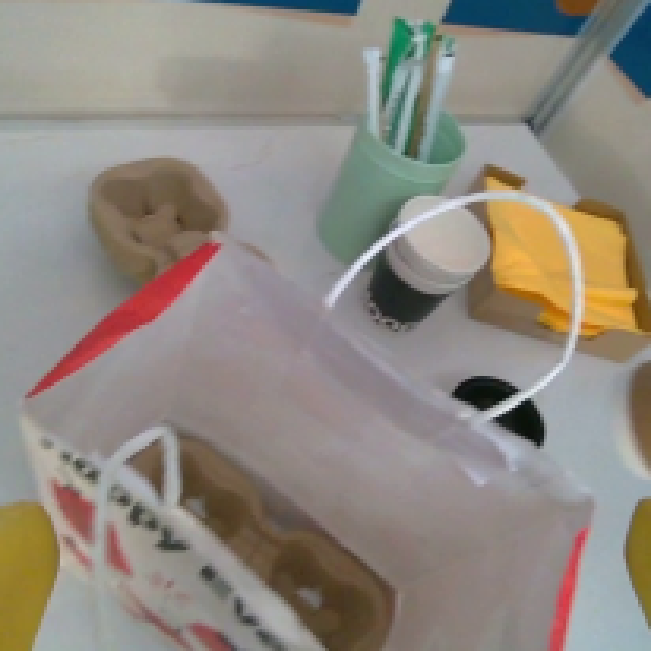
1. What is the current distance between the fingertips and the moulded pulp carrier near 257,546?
341 mm
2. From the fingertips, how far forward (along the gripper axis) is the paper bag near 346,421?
183 mm
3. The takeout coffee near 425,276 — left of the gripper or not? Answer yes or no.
No
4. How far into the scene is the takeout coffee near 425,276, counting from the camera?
494 mm
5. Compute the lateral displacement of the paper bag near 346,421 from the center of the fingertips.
Right 5 mm
